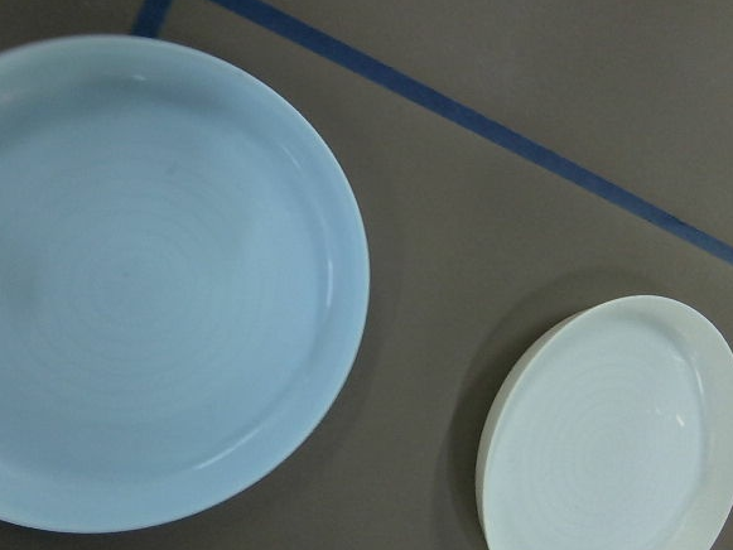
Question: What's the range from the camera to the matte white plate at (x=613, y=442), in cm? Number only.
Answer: 32.5

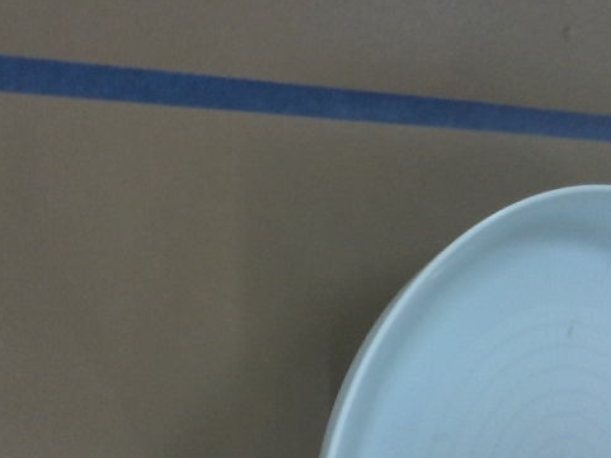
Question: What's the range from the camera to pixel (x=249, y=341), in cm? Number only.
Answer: 21.7

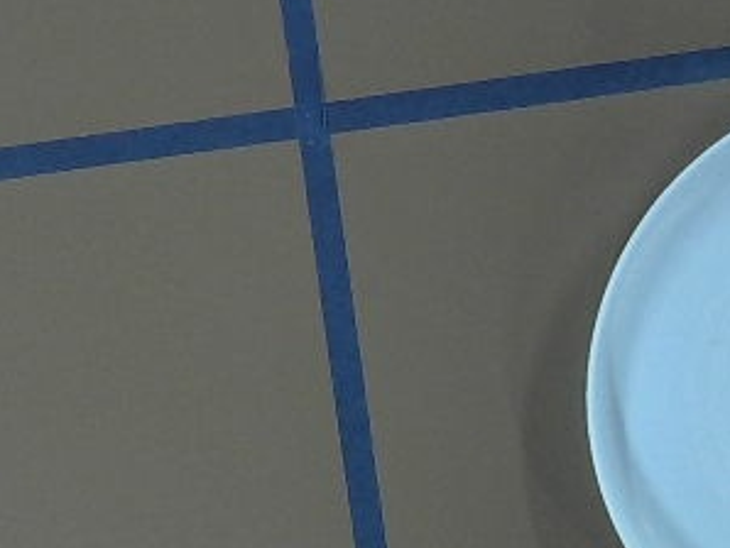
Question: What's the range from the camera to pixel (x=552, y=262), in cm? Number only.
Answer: 37.6

